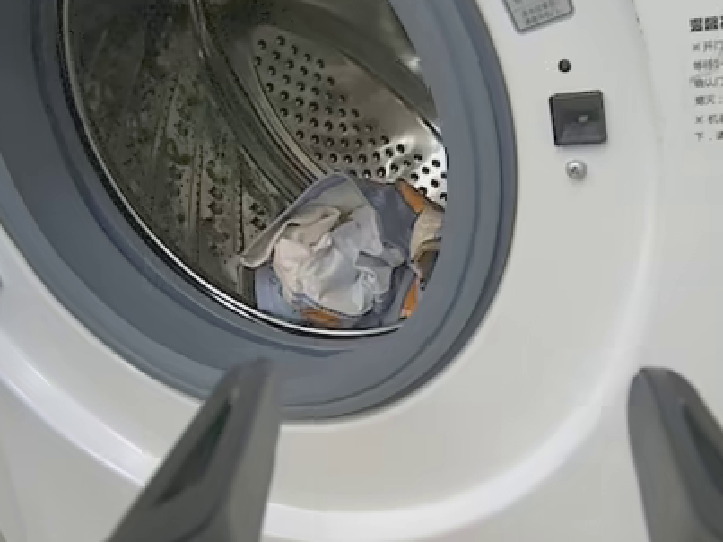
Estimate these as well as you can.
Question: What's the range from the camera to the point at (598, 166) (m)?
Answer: 0.348

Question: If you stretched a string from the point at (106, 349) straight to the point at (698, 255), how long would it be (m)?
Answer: 0.357

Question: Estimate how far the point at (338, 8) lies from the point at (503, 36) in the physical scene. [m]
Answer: 0.369

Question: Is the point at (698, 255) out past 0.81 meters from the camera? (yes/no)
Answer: no

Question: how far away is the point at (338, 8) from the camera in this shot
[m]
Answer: 0.684

